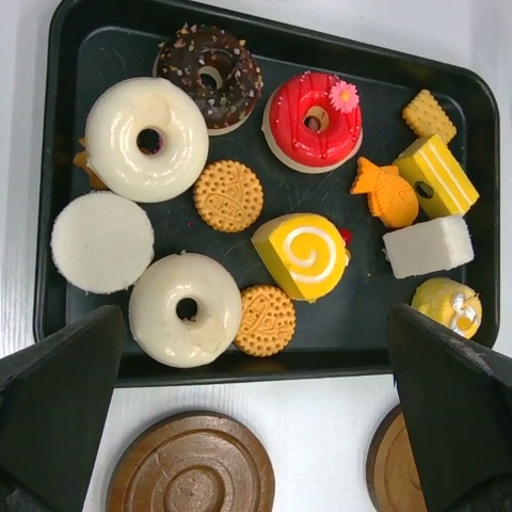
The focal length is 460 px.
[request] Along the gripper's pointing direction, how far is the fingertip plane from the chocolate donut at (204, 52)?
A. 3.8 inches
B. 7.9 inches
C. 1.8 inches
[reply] B. 7.9 inches
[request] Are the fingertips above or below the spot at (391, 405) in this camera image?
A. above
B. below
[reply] A. above
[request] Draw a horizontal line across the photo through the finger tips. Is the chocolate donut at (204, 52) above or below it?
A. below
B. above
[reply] B. above
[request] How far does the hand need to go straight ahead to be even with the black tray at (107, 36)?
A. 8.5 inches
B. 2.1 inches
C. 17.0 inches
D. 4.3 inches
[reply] A. 8.5 inches
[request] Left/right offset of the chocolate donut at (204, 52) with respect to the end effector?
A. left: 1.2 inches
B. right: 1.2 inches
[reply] A. left: 1.2 inches
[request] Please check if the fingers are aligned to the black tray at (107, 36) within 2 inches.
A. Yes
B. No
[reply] B. No
